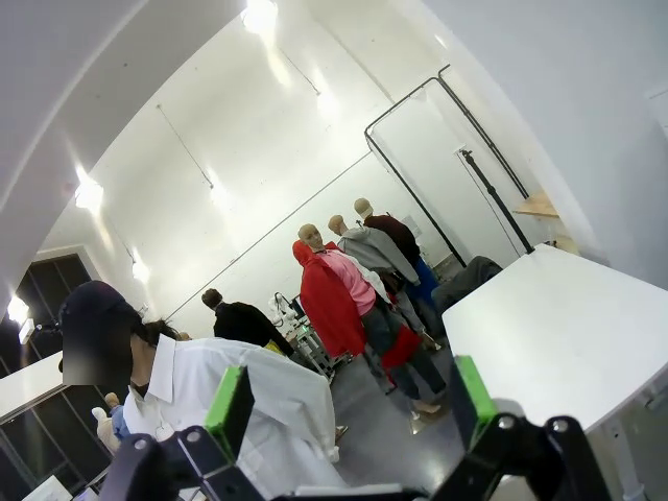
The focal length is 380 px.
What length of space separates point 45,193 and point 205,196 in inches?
131.48

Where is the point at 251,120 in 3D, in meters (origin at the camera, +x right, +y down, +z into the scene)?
(-1.201, -1.998, 5.097)

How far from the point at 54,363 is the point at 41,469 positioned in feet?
6.719

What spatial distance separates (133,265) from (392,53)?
5281 mm

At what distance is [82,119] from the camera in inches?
74.58

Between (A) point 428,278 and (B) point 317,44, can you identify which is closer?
(A) point 428,278

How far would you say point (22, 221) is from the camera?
2.041 metres

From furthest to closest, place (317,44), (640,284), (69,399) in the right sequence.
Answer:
(69,399), (317,44), (640,284)

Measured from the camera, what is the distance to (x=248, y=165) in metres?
5.243

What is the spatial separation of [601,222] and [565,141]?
0.329 metres

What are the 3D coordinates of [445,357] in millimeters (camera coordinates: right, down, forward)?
(955, 849, 3063)

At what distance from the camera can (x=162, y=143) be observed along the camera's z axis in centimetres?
526.3

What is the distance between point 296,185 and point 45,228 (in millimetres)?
3436

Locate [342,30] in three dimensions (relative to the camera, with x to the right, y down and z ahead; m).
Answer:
(0.127, -3.300, 4.753)

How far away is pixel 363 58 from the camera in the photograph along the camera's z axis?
480.8 centimetres

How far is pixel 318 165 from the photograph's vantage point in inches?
202.24

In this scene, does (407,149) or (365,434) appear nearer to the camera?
(365,434)

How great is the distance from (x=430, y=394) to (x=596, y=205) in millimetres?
1970

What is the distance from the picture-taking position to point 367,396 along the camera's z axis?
11.536 feet

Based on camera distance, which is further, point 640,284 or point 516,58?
point 516,58

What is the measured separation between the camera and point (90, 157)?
7.484 ft

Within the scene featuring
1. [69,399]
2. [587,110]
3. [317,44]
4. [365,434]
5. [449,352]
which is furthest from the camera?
[69,399]

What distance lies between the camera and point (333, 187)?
510.8 centimetres
